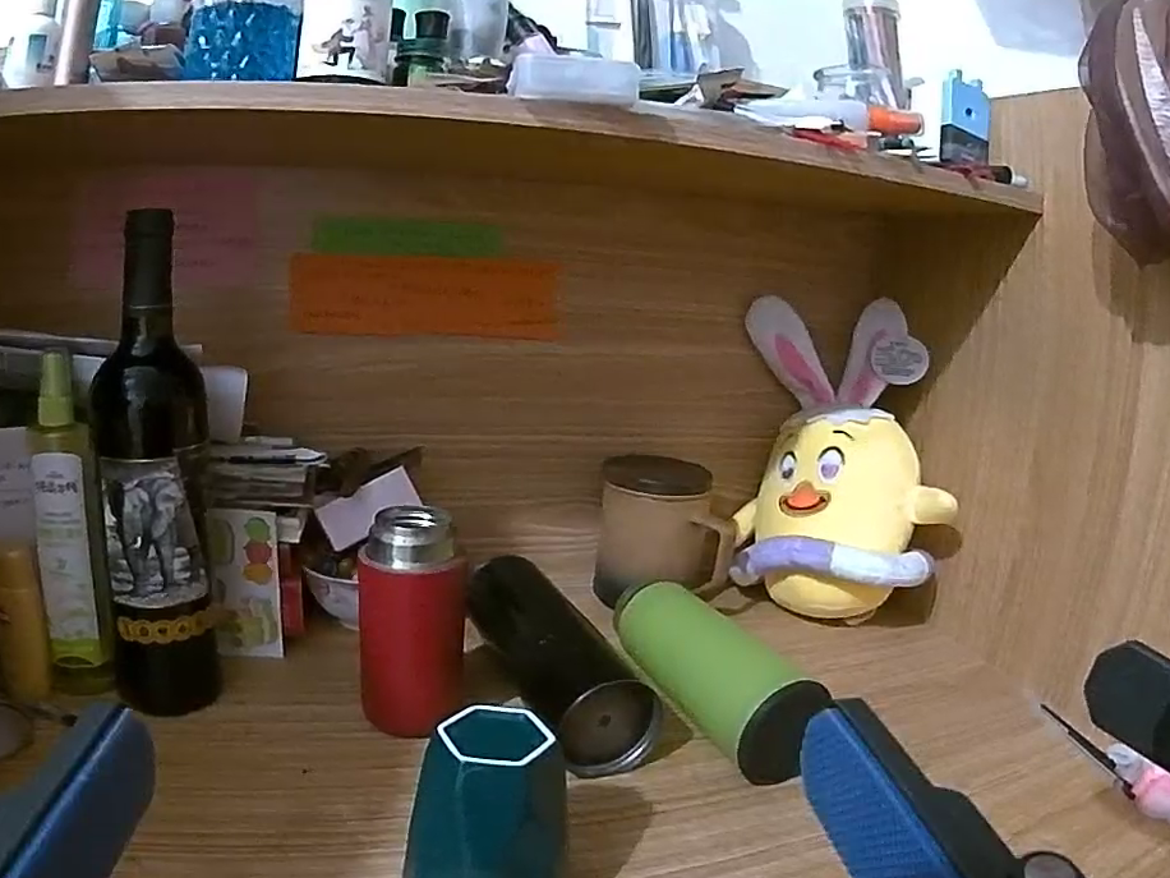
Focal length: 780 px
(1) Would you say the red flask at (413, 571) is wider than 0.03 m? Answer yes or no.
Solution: yes
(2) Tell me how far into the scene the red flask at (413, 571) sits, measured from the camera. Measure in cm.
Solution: 41.7 cm
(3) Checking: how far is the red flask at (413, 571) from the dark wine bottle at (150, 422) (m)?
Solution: 0.165 m
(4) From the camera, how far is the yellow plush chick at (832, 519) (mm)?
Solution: 573 mm
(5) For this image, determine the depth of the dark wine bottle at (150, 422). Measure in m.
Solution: 0.398 m
